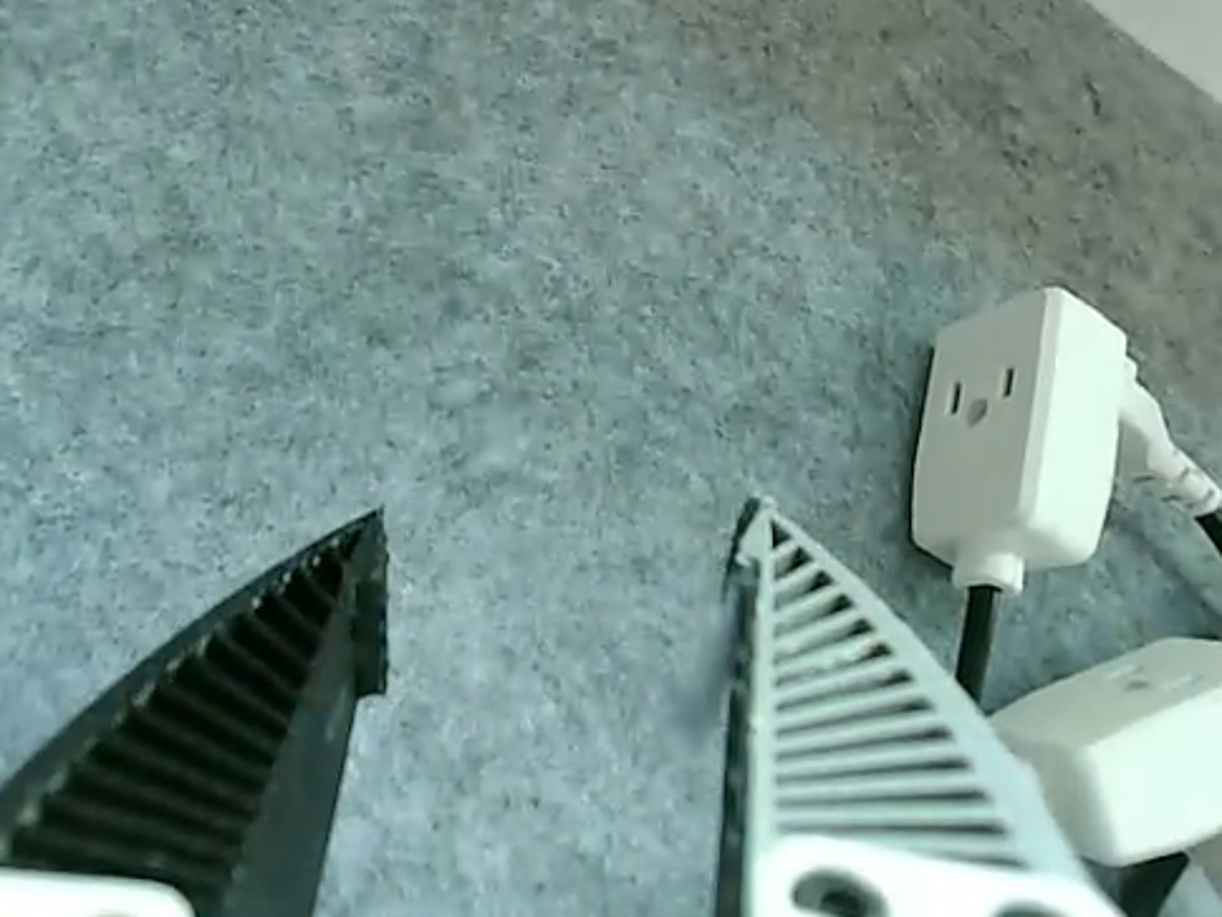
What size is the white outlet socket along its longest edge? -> 2.3 in
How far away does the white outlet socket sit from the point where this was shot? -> 8.2 in
